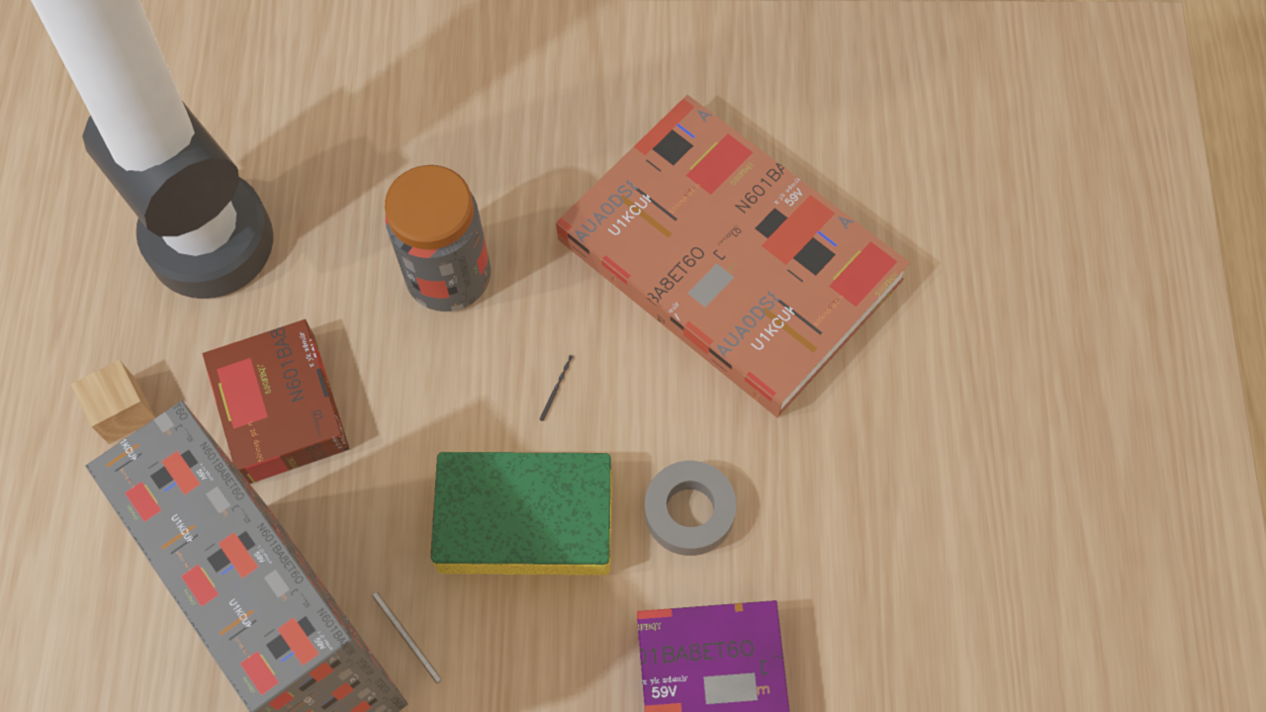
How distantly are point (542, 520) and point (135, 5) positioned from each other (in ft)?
1.298

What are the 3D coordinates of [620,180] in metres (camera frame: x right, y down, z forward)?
(-0.009, -0.126, 1.066)

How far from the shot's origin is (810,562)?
0.985 m

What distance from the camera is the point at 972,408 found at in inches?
40.39

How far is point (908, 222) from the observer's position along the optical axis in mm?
1082

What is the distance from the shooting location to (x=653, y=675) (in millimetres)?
929

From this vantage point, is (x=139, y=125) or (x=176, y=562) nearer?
(x=176, y=562)

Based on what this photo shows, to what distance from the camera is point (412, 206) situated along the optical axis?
96.4cm

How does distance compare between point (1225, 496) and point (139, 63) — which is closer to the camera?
point (139, 63)

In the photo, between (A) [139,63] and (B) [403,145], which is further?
(B) [403,145]

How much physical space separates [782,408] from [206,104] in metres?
0.492

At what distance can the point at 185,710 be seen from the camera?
0.951 m

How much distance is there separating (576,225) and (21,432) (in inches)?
16.07

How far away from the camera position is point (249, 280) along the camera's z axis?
106.1cm

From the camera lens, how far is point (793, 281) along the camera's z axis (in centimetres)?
103.4

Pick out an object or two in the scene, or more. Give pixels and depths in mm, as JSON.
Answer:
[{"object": "box", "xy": [238, 574], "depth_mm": 781}, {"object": "cube", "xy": [113, 401], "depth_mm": 995}]

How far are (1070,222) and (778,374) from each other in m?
0.255

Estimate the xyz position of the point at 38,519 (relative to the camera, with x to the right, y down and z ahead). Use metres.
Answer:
(-0.400, 0.110, 1.001)
